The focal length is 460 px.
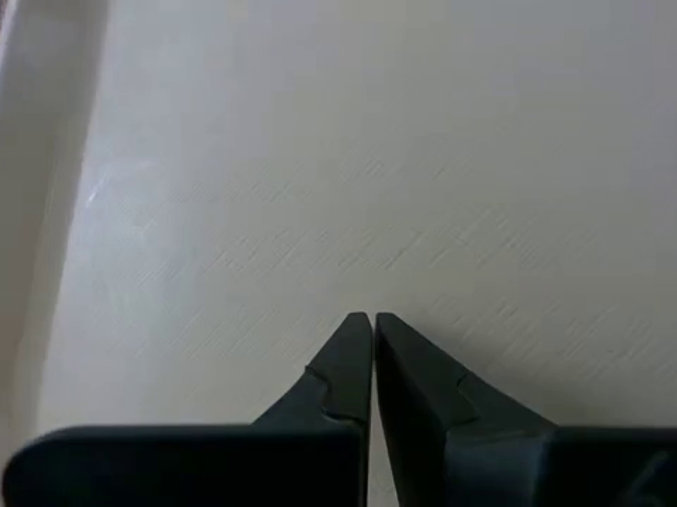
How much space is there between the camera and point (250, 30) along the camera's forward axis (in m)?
0.144

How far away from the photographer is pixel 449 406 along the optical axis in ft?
0.207

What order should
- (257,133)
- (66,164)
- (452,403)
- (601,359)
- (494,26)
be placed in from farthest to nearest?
(66,164), (257,133), (494,26), (601,359), (452,403)

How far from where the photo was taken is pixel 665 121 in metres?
0.090

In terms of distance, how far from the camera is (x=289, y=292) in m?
0.119

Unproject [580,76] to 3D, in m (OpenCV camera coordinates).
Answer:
(0.053, -0.039, 0.099)

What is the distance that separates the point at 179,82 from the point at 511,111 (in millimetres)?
108

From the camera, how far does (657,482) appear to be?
0.036 m

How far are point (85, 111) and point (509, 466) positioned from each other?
185 millimetres

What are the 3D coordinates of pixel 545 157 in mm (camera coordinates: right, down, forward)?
(45, -21, 99)

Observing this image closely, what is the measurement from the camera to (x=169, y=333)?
133 millimetres

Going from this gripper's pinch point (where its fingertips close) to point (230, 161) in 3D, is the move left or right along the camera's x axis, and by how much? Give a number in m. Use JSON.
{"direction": "left", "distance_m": 0.043}

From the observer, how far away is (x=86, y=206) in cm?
16.0

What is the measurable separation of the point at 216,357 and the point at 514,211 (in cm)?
8.5

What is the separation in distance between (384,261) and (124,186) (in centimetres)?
9.7

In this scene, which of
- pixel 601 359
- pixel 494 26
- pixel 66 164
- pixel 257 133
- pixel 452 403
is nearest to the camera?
pixel 452 403

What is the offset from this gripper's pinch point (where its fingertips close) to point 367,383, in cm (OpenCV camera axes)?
(-0.6, 0.0, -3.8)

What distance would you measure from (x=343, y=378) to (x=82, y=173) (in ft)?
0.458

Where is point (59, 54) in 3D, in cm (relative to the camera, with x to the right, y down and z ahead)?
(-10.7, -7.7, 17.6)

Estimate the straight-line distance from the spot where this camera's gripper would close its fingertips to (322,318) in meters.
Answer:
0.016

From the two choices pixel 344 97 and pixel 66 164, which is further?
pixel 66 164

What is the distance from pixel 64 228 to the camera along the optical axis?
163mm

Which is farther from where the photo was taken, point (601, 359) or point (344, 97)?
point (344, 97)

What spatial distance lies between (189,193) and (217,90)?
0.112 ft

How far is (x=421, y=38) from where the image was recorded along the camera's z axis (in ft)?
0.387

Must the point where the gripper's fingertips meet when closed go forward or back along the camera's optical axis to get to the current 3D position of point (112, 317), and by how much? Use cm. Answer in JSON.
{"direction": "forward", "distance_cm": 3.5}

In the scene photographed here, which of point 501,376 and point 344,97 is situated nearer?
point 501,376
